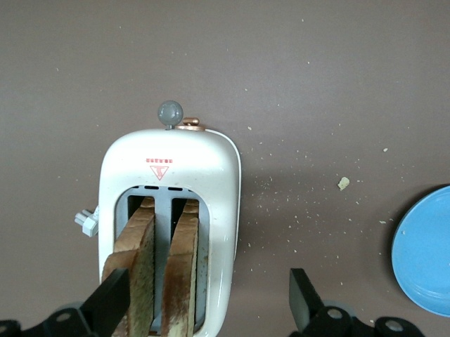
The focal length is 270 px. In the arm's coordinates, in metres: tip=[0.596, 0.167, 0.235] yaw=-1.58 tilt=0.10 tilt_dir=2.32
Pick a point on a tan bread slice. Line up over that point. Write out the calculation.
Tan bread slice: at (178, 291)
Spot straight below the gripper: (222, 225)
Gap right in the picture ≈ -0.023 m
Gap up in the picture ≈ -0.020 m
Picture right, in the arm's axes = (cos(yaw), sin(yaw)) = (cos(-1.58), sin(-1.58)) = (-0.009, -1.000)
Picture up, in the arm's axes = (-sin(yaw), cos(yaw)) = (1.000, -0.009)
Move = gap right × picture right + gap up × picture up = -0.023 × (-0.009, -1.000) + (-0.020) × (1.000, -0.009) = (-0.020, 0.023) m
Target = tip + move = (0.596, 0.167) + (-0.020, 0.023) = (0.576, 0.190) m
Distance to move = √((-0.020)² + 0.023²) = 0.030 m
Already lined up (within 0.02 m)? 0.030 ≥ 0.02, so no
